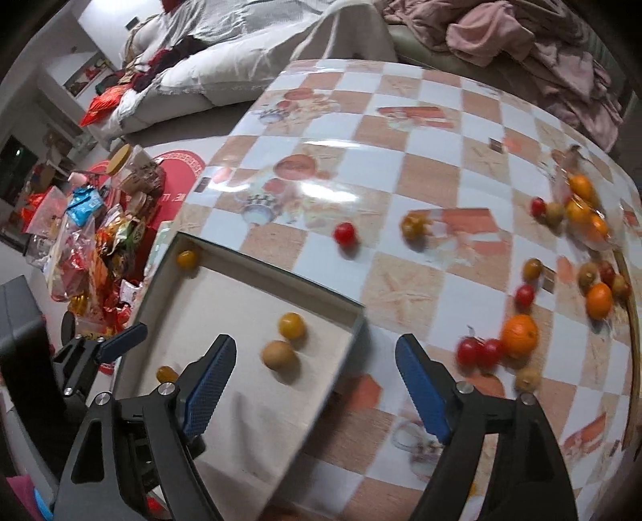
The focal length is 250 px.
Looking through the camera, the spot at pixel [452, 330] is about 7 in away.
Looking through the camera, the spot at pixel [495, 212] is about 8 in away.
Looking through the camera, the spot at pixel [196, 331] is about 9 in away.
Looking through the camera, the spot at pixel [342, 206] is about 9 in away.
